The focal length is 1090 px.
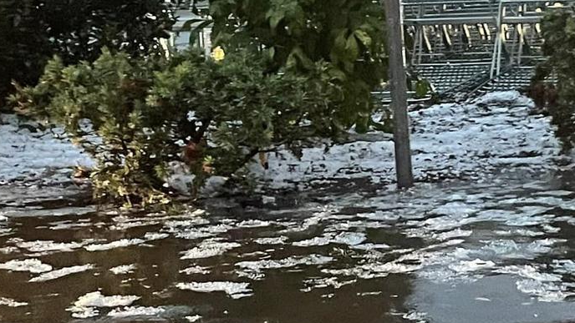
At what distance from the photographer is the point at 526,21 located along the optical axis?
9.67 metres

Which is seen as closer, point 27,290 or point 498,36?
point 27,290

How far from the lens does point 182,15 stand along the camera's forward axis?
26.5 feet

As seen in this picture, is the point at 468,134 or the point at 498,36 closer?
the point at 468,134

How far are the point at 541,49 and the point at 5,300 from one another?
395 cm

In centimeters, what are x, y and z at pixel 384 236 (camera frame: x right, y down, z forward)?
(51, 40, 571)

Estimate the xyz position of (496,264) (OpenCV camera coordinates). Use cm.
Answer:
(99, 49, 515)

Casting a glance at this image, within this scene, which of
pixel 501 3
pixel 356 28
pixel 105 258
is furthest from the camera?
pixel 501 3

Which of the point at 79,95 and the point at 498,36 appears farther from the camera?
the point at 498,36

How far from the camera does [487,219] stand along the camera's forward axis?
5.89 metres

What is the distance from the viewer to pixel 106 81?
627cm

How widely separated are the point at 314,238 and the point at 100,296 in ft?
4.10

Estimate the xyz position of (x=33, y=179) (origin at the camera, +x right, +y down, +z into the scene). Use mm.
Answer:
(-1762, 121, 7558)

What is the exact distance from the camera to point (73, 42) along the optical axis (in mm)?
7806

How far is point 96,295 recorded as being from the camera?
16.6ft

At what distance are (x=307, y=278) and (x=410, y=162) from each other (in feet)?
5.81

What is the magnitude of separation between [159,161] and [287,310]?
1.93 m

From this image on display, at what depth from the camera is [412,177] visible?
265 inches

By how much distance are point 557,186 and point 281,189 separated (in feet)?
5.57

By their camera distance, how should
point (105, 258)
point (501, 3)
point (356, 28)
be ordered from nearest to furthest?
point (105, 258) < point (356, 28) < point (501, 3)

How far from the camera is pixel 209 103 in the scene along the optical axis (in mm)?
6168

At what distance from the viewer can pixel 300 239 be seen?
5750 mm

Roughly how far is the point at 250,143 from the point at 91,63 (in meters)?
2.00
